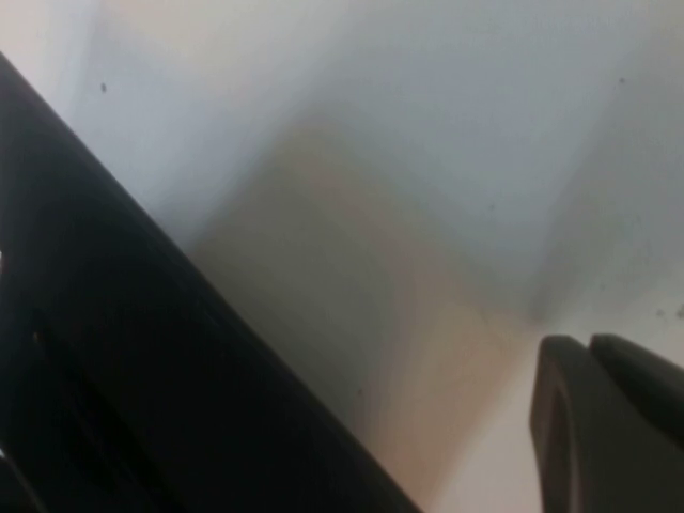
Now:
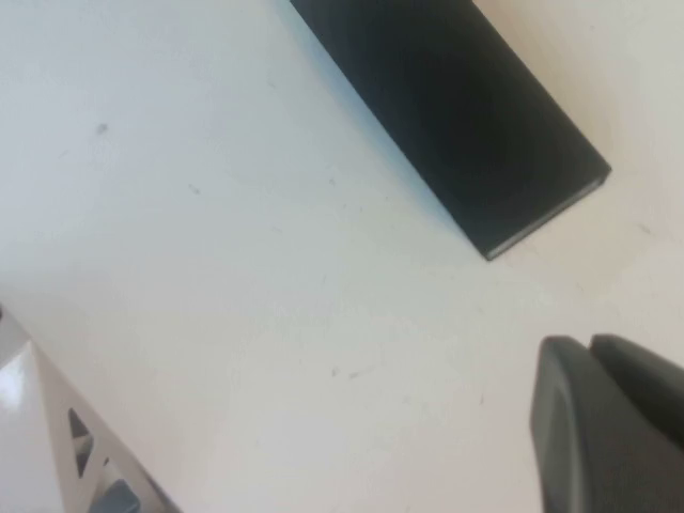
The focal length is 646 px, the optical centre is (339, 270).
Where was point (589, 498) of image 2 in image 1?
on the gripper
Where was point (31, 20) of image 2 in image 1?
out of view
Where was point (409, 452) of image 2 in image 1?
out of view
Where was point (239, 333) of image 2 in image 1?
out of view
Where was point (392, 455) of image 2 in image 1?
out of view
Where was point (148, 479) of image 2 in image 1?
out of view
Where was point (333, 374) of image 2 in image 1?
out of view
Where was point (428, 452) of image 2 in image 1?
out of view
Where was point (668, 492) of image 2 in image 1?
on the gripper
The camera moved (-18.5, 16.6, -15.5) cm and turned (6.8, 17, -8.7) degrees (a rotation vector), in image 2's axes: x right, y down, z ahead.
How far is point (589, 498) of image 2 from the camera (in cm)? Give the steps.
In image 1: it moves with the camera, so can't triangulate
Depth ≈ 6.0 cm
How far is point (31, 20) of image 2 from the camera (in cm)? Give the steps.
In image 1: out of view, so can't triangulate
Depth ≈ 43.4 cm
